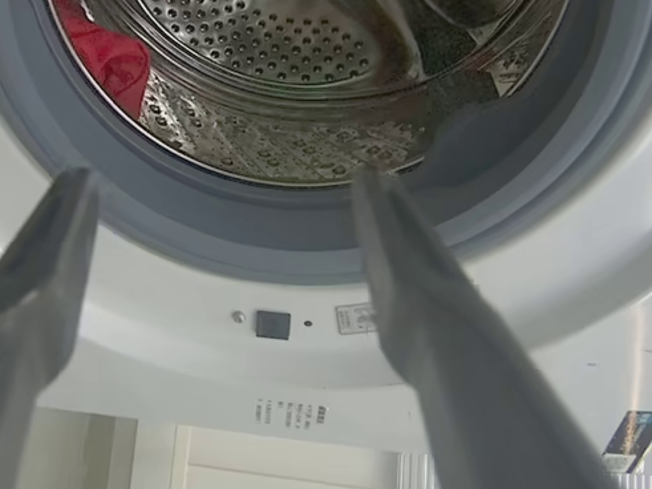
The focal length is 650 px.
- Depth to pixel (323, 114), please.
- around 0.773 m
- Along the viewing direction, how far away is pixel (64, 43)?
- around 0.396 m
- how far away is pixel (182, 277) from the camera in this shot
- around 0.416 m
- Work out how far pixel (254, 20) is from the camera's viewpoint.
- around 0.732 m
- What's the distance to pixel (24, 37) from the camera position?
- around 0.332 m
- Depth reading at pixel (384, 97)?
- around 0.777 m
